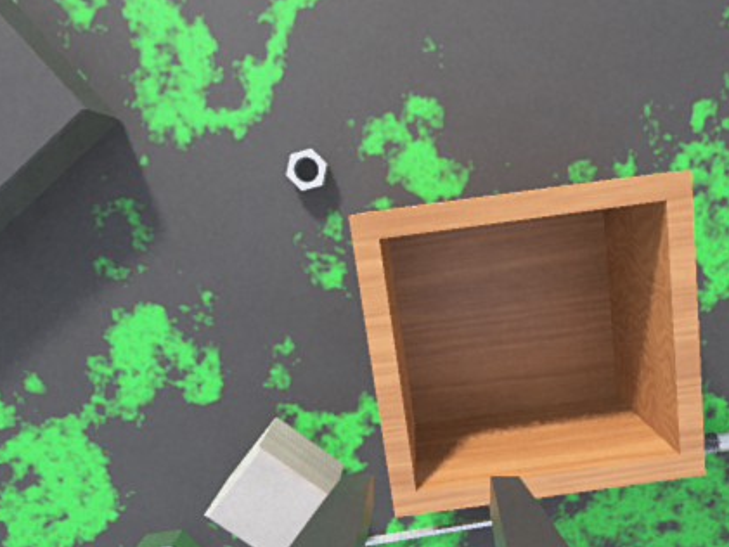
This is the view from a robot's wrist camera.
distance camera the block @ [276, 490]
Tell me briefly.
Roughly 215 millimeters from the viewpoint.
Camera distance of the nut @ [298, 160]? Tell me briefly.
Close to 229 millimeters.
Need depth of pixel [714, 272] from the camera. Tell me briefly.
About 227 millimeters from the camera.
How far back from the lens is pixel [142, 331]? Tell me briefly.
246 millimeters.
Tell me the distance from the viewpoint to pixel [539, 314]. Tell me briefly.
About 231 millimeters from the camera.
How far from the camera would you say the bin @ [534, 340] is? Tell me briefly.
Roughly 232 millimeters from the viewpoint.
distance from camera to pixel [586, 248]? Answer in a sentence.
The depth is 227 millimeters.
